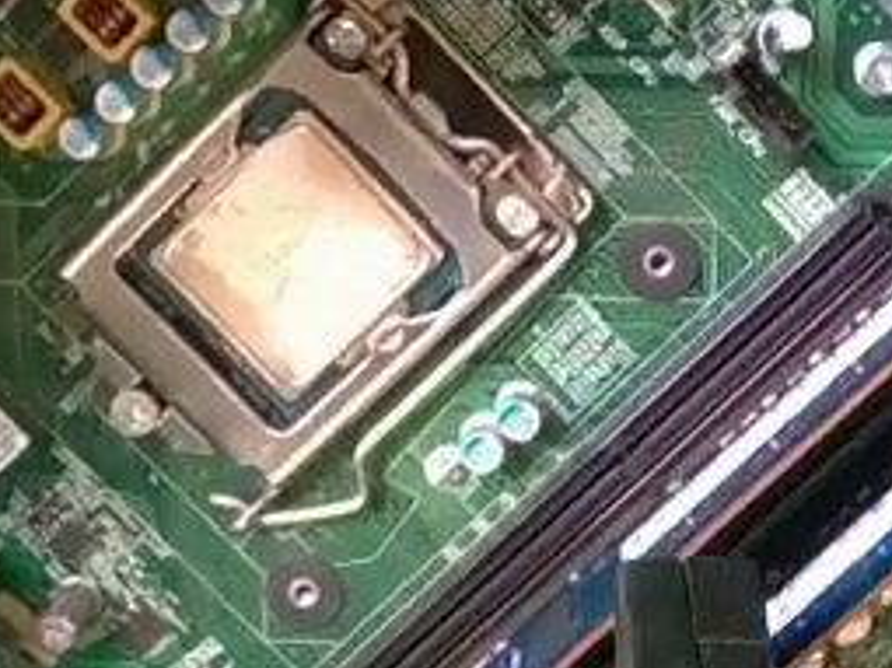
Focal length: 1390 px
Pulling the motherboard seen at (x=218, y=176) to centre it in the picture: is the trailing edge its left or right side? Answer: Left.
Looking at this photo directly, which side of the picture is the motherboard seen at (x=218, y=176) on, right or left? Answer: Left.
